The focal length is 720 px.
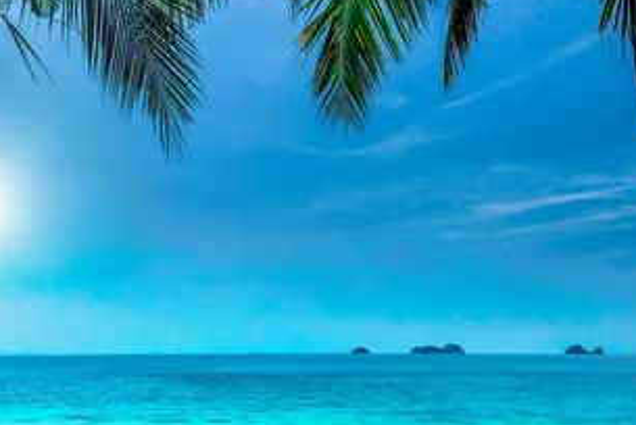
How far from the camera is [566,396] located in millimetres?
40093

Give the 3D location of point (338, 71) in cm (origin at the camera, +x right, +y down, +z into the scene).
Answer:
(15, -104, 532)

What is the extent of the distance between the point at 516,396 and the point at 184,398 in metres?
18.3

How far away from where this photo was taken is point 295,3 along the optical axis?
10.9 ft

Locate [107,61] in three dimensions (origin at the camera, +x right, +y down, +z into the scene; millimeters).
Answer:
(-1030, -736, 3473)

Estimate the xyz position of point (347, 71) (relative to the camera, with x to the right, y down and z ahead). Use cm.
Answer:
(21, -103, 531)

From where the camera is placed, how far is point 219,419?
2638 cm

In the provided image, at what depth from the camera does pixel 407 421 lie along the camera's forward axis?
25.1 m

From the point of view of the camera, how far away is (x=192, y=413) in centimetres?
2936

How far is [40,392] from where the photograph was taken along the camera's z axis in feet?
150

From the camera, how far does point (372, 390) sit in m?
46.5

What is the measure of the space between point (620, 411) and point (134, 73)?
104ft

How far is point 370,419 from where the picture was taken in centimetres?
2604

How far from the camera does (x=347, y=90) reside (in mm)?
5378
